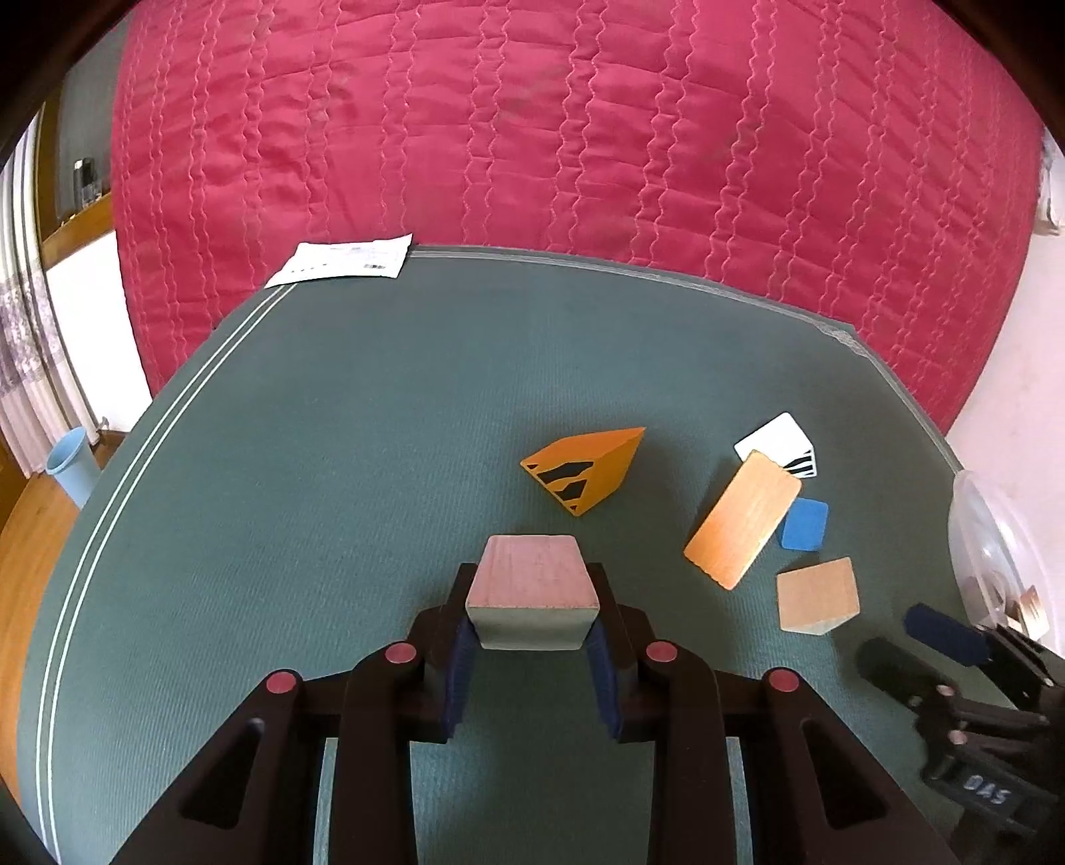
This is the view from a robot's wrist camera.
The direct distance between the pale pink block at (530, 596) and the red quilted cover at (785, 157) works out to 557 mm.
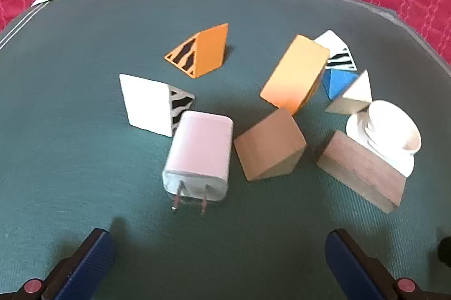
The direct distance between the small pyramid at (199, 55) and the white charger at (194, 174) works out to 102 mm.
